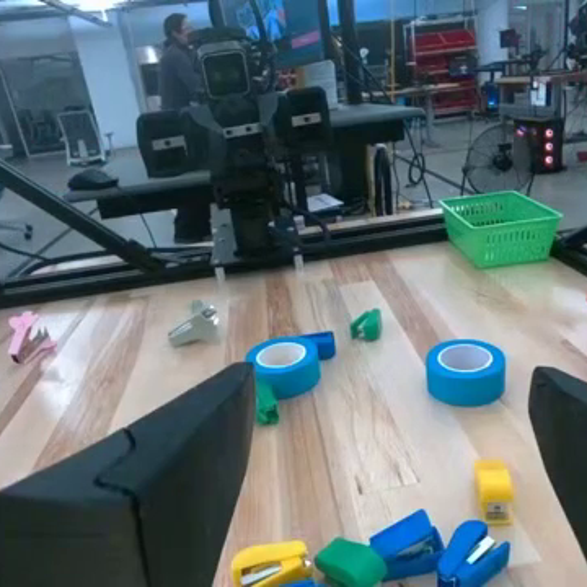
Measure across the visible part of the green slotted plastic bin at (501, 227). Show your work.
Physical span ≈ 13.8 cm
Opposite edges: (449, 235), (558, 222)
Span in pixels = √((558 - 449)² + (235 - 222)²) = 110 px
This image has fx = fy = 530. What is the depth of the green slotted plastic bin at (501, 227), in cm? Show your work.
Depth = focal length × physical span / span in pixels = 530 × 13.8 / 110 = 66.5 cm
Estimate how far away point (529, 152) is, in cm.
451.1
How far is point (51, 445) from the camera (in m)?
0.403
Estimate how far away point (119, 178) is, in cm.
113.1
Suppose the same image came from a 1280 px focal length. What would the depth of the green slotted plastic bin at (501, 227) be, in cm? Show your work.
Depth = focal length × physical span / span in pixels = 1280 × 13.8 / 110 = 160.6 cm
